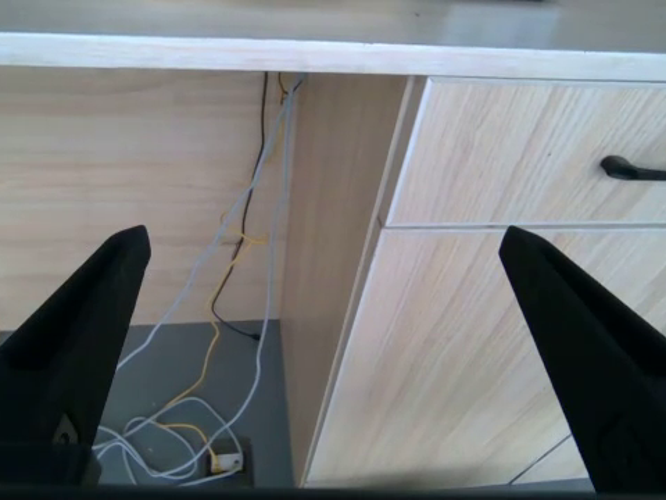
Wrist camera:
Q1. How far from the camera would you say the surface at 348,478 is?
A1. About 815 mm

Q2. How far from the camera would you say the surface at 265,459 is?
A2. About 1068 mm

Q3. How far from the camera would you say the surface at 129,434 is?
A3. About 1050 mm

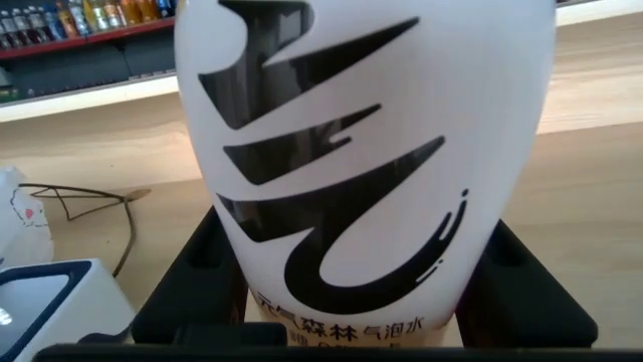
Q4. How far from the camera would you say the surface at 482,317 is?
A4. About 79 mm

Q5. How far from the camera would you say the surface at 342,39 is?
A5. About 46 mm

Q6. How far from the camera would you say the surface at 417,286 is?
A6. About 70 mm

